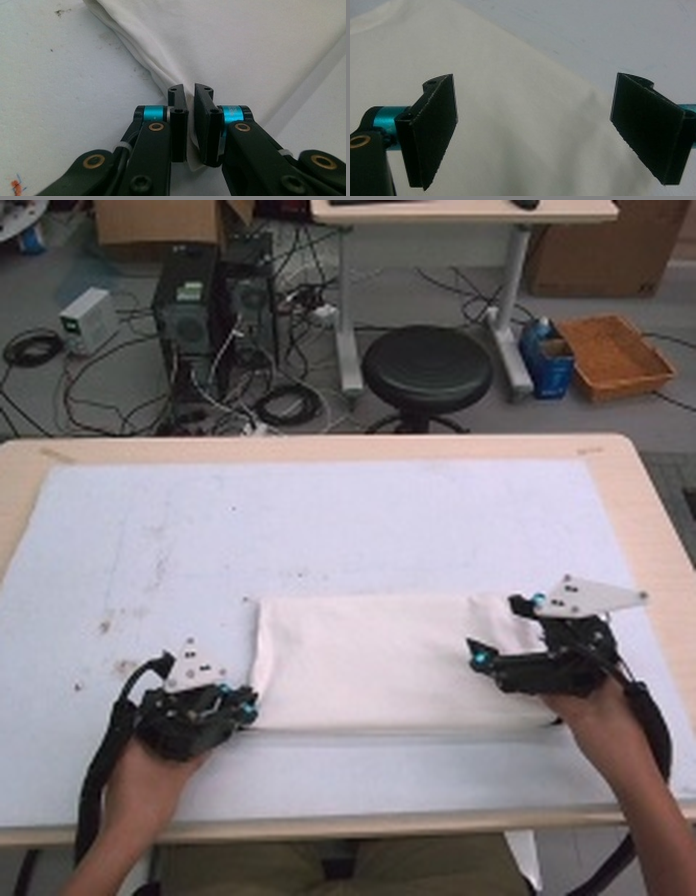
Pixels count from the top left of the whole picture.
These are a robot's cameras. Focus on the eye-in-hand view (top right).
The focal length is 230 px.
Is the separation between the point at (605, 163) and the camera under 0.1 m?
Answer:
No
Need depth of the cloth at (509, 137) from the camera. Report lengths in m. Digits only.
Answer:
0.176
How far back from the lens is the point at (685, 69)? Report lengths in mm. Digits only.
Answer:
236
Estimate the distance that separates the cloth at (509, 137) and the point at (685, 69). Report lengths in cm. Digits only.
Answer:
19.4
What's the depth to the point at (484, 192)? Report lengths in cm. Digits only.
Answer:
15.2
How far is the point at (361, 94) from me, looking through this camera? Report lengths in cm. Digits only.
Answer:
19.3
